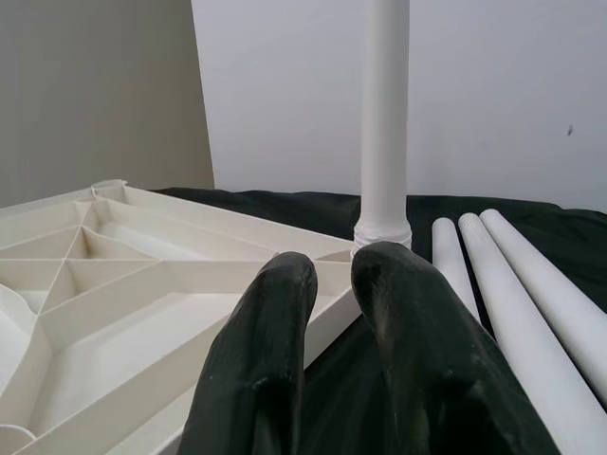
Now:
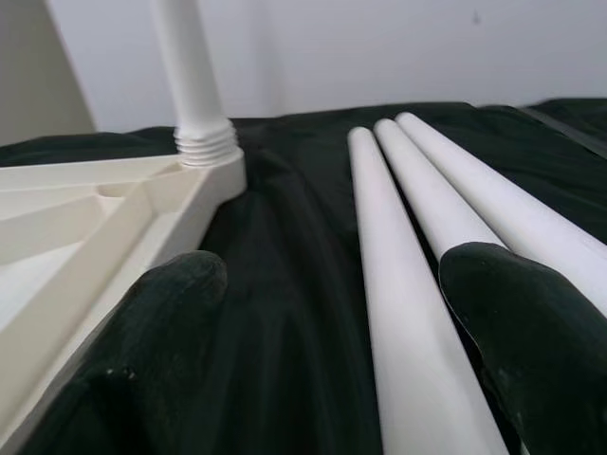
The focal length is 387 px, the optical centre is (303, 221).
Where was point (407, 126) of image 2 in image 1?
[491, 224]
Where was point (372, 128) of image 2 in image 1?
[456, 221]
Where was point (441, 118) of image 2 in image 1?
[526, 217]
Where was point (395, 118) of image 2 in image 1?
[480, 214]
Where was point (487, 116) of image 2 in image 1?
[575, 221]
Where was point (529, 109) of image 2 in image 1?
out of view
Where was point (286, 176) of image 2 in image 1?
hidden
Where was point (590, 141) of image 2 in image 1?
out of view
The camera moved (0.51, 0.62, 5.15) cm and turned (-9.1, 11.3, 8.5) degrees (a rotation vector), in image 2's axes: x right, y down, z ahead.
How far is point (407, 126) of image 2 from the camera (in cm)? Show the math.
In image 1: (491, 224)
Lens distortion: small
With the camera's turn undone = (491, 224) rotated by (9.1, -11.3, -8.5) degrees = (400, 143)
Parallax in y = 143 - 126 = 17 px
Pixels from centre = 143 - 221 = -78 px
Depth = (focal length · move down - pixels from centre · move ahead) / parallax = (387 · 0.62 - (-78) · 5.15) / 17 = (239.94 - (-401.7)) / 17 = 641.64 / 17 = 37.7 cm
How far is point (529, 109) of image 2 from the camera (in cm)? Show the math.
In image 1: out of view, so can't triangulate
Depth by eye ≈ 45.8 cm
